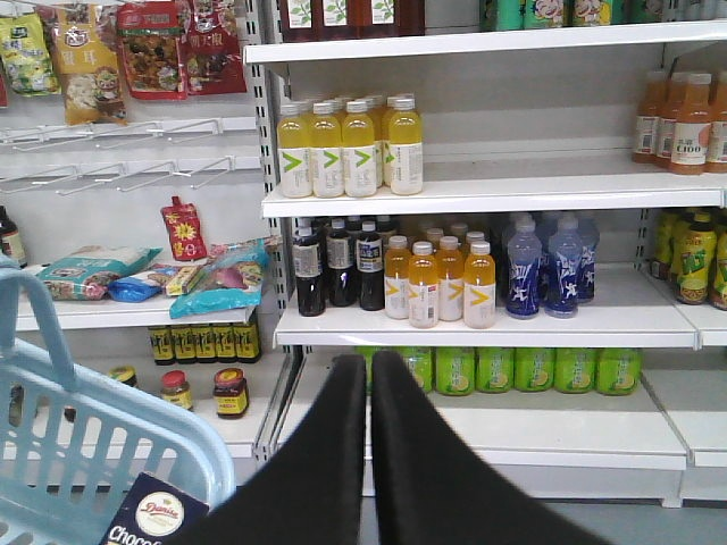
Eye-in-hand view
Out of the surface at (59, 214) and the basket @ (108, 427), which is closer in? Answer in a sentence.
When the surface at (59, 214) and the basket @ (108, 427) are compared by distance to the camera, the closer is the basket @ (108, 427).

What depth does the camera see the surface at (648, 501) at? Answer in a sentence.
The surface at (648, 501) appears at a camera distance of 1.25 metres.

How far off is the surface at (643, 97) from whoever took this picture? Answer in a sentence.
The z-distance from the camera to the surface at (643, 97) is 1.25 metres.

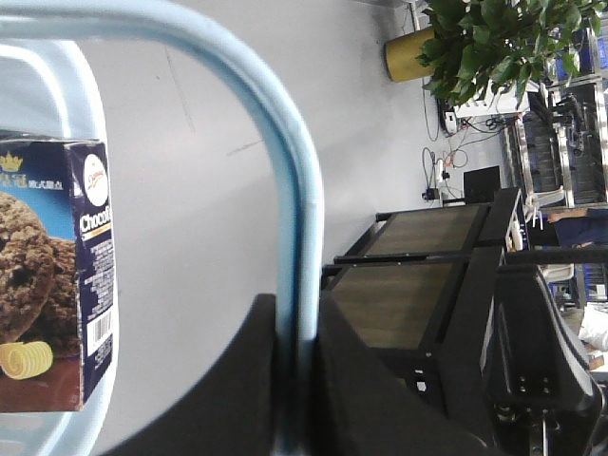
Out of the black rack @ (417, 284) and the surface at (287, 324), which is closer in? Answer in a sentence.
When the black rack @ (417, 284) and the surface at (287, 324) are compared by distance to the camera, the closer is the surface at (287, 324).

What depth does the camera see the surface at (468, 55) at? Answer in a sentence.
The surface at (468, 55) appears at a camera distance of 2.78 metres.

How far off is the surface at (176, 389) from whoever took this picture? Answer in a sentence.
The z-distance from the camera to the surface at (176, 389) is 1.29 metres.

